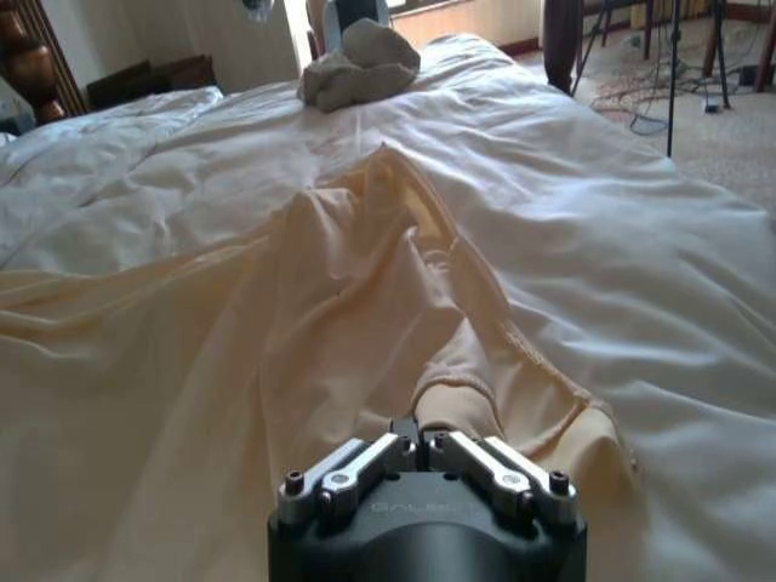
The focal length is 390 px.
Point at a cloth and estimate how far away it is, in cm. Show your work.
Location: (359, 72)
Endpoints: (321, 111), (400, 35)
Apparent size = sqrt((400 - 321)^2 + (111 - 35)^2) = 110 px
Real size: about 28.9 cm
Distance = focal length * real size / apparent size = 390 * 28.9 / 110 = 102.5 cm
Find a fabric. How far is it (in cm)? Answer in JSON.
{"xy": [634, 269], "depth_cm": 33.8}
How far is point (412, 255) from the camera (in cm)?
35.2
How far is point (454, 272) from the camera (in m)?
0.389
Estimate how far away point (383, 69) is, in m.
1.020
